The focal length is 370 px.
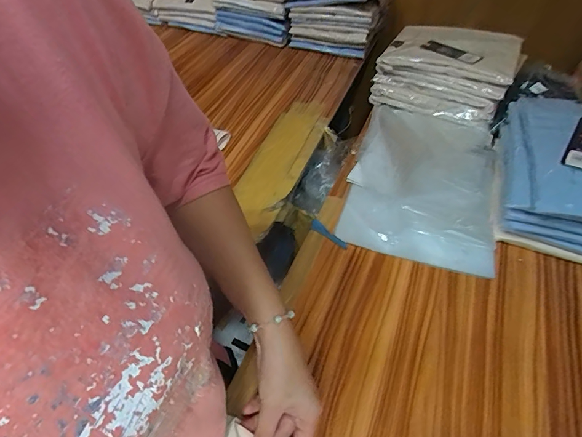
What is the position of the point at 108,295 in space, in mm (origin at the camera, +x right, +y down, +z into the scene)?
(-86, 36, 174)

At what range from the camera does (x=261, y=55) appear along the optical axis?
109.5 cm

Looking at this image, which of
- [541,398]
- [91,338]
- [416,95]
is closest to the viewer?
[91,338]

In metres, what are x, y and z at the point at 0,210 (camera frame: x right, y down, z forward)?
(-0.113, -0.003, 0.144)

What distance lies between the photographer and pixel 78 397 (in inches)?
6.51

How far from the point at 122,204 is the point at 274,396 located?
0.815ft

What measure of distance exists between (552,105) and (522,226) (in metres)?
0.23

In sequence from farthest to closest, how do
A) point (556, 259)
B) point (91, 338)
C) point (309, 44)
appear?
point (309, 44), point (556, 259), point (91, 338)

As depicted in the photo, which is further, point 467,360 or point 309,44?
point 309,44

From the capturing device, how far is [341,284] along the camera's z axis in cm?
52.4

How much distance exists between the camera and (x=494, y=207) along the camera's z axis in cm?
55.5

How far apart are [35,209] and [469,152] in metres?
0.61

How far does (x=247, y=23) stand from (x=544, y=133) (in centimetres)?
82.1

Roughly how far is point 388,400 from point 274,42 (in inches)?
37.99

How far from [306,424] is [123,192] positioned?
0.943 feet

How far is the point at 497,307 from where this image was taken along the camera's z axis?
19.17 inches

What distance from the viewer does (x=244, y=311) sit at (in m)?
0.37

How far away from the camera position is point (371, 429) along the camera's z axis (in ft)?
1.33

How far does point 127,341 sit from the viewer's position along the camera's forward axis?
179 mm

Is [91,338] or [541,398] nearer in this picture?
[91,338]

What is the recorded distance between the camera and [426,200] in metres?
0.60

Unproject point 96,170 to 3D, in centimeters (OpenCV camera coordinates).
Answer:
(-9.2, -2.3, 17.5)

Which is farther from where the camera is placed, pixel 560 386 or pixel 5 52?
pixel 560 386
